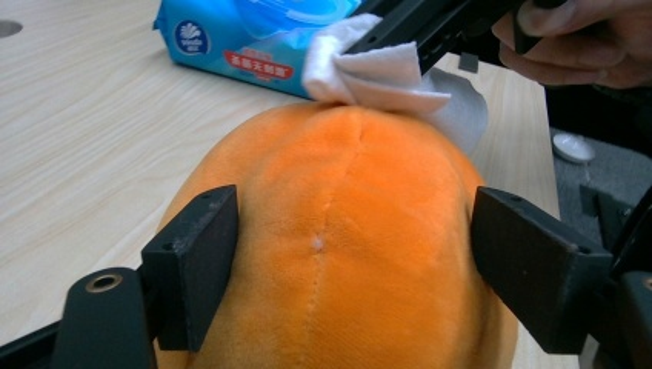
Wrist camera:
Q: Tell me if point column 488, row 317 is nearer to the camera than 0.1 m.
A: Yes
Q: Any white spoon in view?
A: No
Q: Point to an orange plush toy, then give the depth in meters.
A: column 346, row 246, 0.073 m
